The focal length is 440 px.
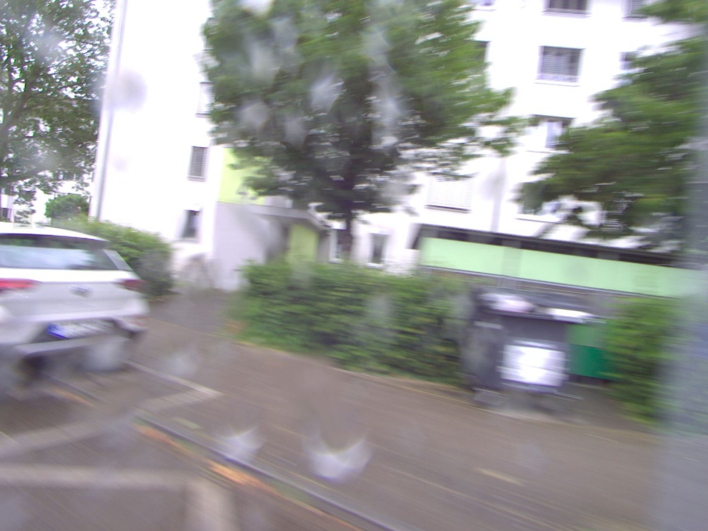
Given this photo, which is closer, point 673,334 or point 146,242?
point 673,334

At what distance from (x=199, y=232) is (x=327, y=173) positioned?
11.0 metres

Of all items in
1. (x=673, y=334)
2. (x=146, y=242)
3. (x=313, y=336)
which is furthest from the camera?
(x=146, y=242)

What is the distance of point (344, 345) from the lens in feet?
21.4

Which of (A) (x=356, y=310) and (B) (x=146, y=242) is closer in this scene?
(A) (x=356, y=310)

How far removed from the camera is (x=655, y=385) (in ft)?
19.4

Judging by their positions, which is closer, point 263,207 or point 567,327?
point 567,327

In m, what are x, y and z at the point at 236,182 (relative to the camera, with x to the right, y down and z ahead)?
(-4.43, -3.00, 16.40)

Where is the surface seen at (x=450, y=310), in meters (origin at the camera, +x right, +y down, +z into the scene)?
(1.36, 0.62, 6.19)

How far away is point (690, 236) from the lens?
9.34 meters

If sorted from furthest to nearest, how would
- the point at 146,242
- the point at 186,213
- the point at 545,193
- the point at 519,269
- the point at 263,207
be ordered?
1. the point at 186,213
2. the point at 263,207
3. the point at 146,242
4. the point at 545,193
5. the point at 519,269

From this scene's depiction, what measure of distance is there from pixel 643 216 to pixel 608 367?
2.77 meters

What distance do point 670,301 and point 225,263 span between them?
1376cm

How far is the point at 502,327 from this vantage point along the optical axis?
5.07m

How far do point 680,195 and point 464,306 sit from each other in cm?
414

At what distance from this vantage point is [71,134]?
24845 mm

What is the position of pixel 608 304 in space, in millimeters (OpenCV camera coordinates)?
(4149, 612, 7124)

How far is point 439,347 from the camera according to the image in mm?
6303

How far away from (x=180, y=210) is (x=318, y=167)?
12371mm

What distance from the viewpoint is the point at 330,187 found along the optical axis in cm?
953

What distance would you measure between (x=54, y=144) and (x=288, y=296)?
23995mm

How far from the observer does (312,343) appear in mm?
6756

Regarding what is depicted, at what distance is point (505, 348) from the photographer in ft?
16.8
